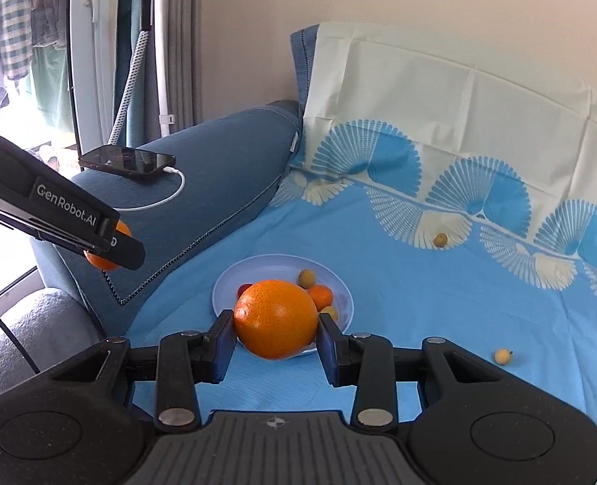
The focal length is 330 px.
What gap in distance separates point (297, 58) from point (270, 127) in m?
0.234

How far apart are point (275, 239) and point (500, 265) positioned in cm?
45.2

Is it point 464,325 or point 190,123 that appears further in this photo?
point 190,123

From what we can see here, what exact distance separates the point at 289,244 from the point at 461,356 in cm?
51.2

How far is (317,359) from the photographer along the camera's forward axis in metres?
0.394

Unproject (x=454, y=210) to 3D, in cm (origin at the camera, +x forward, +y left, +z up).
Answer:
(70.0, -35.1, 7.1)

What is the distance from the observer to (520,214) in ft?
2.153

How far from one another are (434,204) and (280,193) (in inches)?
13.76

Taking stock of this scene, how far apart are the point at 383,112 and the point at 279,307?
27.41 inches

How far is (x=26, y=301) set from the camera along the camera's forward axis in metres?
0.311

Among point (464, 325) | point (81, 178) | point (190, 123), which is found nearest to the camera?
point (81, 178)

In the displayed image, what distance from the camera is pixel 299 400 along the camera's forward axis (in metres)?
0.347

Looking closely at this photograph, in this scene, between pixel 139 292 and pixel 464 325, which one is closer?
pixel 139 292

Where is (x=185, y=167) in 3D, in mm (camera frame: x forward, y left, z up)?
(490, 173, 116)

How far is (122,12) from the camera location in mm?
710

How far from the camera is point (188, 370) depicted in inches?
2.93

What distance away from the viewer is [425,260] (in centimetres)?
59.2

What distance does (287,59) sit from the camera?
91.2cm

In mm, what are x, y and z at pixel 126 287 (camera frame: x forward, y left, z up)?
(382, 215, -57)

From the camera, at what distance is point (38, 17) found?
3.214ft

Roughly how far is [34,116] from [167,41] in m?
1.605

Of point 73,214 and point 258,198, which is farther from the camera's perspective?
point 258,198

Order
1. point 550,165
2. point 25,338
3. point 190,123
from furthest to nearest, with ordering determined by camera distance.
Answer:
point 190,123 > point 550,165 > point 25,338
